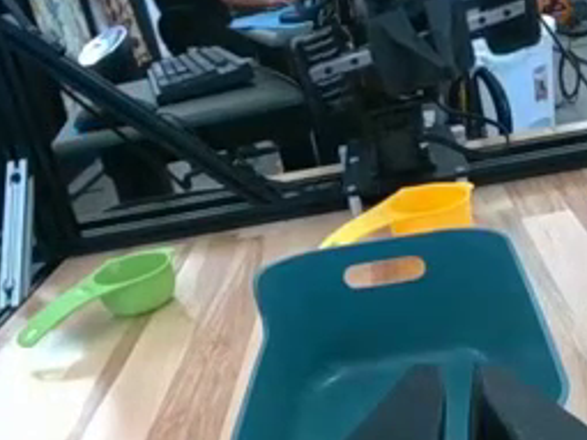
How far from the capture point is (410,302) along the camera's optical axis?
43.8 centimetres

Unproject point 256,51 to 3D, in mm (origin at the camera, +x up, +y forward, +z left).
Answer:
(280, 1293, 56)

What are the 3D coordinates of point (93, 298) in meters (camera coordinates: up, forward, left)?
(-0.064, 0.618, 0.158)

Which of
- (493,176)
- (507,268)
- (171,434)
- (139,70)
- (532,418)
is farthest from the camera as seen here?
(139,70)

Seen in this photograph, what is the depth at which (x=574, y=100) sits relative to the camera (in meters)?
4.480

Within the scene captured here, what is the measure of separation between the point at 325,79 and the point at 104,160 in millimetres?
532

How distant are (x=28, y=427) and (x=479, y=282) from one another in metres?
0.302

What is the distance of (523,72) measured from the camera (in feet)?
11.696

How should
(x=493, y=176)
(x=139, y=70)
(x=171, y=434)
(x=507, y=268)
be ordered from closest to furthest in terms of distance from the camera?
(x=507, y=268)
(x=171, y=434)
(x=493, y=176)
(x=139, y=70)

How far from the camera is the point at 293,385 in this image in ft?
1.403

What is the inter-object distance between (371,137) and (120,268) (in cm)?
27.8

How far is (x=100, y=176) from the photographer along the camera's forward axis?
1011mm

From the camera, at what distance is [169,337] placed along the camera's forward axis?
0.574 metres

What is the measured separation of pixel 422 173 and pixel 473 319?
1.097 ft

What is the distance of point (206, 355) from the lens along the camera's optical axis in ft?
1.743

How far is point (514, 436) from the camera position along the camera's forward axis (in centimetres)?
7.9

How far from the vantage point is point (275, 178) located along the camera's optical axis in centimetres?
87.9

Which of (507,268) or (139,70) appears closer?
(507,268)

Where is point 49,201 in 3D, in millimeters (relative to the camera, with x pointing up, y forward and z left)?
(17, 794, 243)

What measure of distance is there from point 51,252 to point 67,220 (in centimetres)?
3.7

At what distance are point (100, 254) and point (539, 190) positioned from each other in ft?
1.477

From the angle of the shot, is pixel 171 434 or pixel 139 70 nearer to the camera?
pixel 171 434
